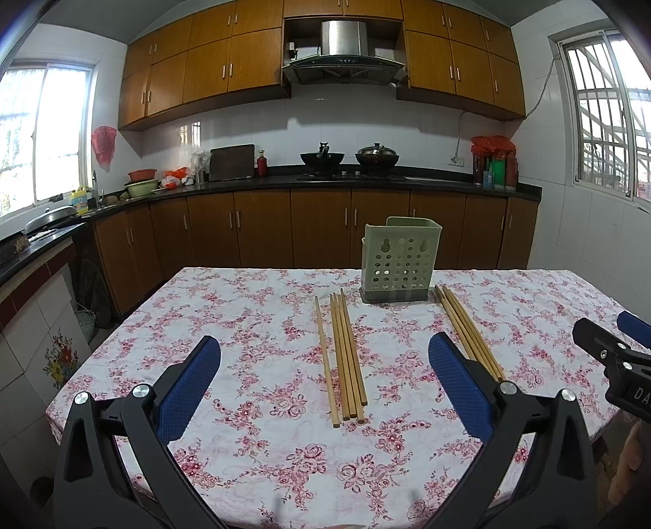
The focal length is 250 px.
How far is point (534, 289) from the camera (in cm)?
46.0
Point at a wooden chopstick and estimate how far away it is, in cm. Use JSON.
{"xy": [322, 335], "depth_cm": 36.2}
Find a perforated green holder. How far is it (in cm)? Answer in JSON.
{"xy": [398, 252], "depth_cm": 41.2}
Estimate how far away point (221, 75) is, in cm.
138.2
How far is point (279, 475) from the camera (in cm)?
16.3
